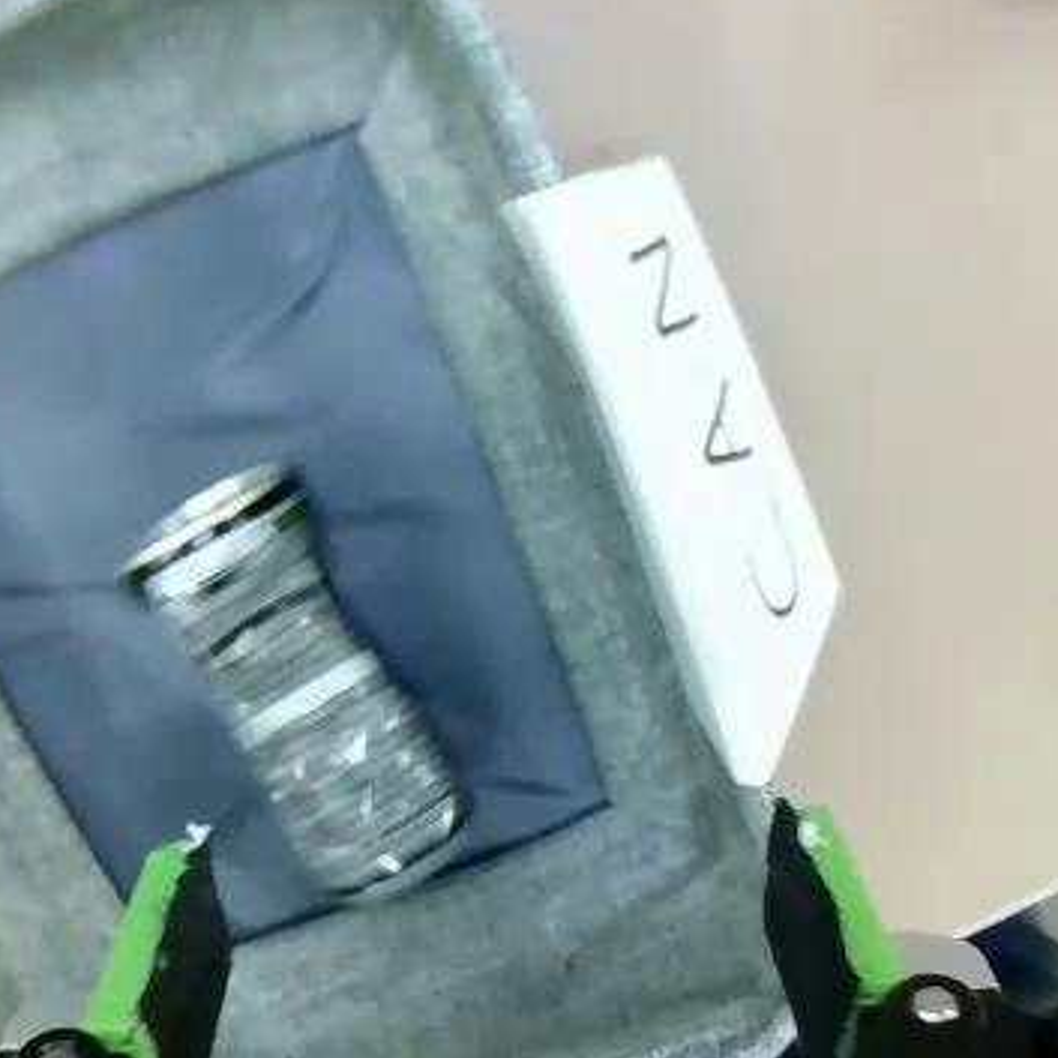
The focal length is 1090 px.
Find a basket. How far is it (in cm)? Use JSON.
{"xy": [481, 112], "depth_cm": 18.8}
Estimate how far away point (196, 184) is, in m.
0.260
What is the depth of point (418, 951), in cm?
32.4
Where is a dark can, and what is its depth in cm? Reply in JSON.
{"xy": [304, 693], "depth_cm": 27.1}
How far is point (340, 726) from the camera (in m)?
0.275
